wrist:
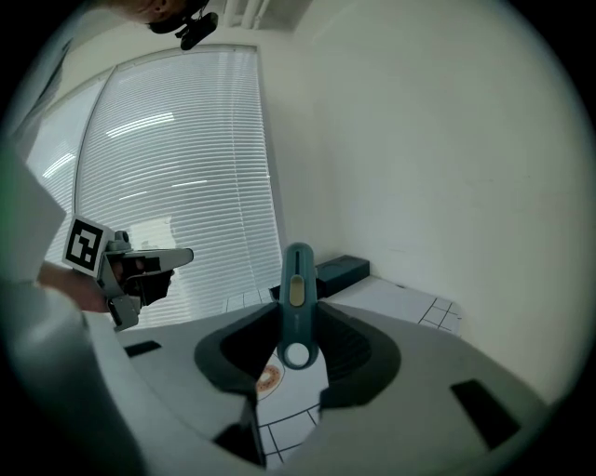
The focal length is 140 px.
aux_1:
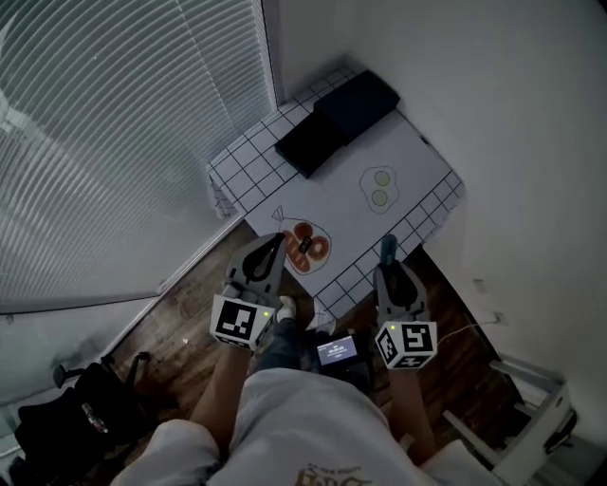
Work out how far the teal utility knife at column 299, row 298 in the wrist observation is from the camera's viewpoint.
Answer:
10.2 centimeters or so.
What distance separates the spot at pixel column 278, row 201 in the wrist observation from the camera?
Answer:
Looks like 62.0 centimeters.
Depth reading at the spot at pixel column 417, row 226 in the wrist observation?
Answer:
Looks like 34.6 centimeters.
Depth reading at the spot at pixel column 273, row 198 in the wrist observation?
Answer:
It's 61.0 centimeters away.
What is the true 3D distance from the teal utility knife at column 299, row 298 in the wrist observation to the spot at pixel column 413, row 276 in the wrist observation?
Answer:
I get 47.1 centimeters.
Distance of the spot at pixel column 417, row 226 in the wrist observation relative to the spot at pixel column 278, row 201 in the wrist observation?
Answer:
Just about 53.7 centimeters.
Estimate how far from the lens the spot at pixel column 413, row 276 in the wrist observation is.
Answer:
I'd estimate 37.4 centimeters.
